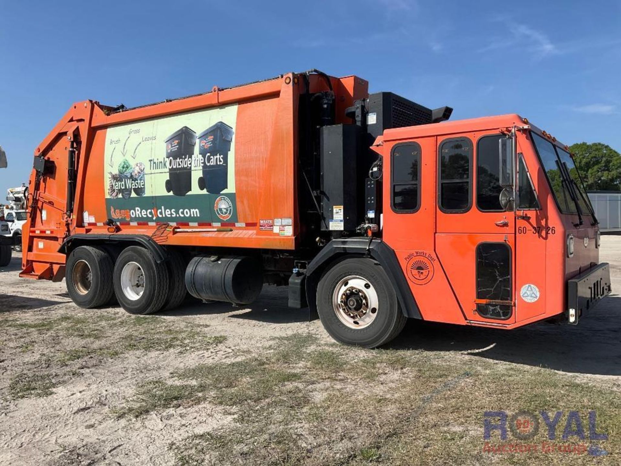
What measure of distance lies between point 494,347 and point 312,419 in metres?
2.97

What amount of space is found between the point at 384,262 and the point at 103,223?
5.73 meters

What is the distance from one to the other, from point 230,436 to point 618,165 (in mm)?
55060

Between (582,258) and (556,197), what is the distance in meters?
0.85

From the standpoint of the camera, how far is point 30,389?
15.4ft

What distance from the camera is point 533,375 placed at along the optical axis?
4734 mm

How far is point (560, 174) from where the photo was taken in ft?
17.7

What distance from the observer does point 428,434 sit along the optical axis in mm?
3547

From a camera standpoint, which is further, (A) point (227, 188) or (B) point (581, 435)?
(A) point (227, 188)

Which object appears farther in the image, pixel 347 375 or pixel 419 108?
pixel 419 108

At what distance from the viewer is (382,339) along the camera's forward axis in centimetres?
564

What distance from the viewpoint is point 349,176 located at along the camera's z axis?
20.3 feet

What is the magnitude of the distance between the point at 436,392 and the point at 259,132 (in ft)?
13.3

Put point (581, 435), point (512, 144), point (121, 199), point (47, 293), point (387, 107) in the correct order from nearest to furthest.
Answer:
point (581, 435) → point (512, 144) → point (387, 107) → point (121, 199) → point (47, 293)

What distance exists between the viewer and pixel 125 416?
4.02 meters

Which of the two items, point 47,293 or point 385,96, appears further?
point 47,293

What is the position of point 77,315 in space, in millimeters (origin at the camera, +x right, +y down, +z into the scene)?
(-3849, 1365, 8297)

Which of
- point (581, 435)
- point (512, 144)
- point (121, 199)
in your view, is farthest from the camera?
point (121, 199)

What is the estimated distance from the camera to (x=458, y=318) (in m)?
5.14

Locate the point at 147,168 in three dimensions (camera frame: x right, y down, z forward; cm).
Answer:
(-265, -105, 818)

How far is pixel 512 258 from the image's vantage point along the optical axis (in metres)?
4.83

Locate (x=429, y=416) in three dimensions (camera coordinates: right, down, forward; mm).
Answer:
(911, 1409, 3850)

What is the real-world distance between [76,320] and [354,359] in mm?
4843
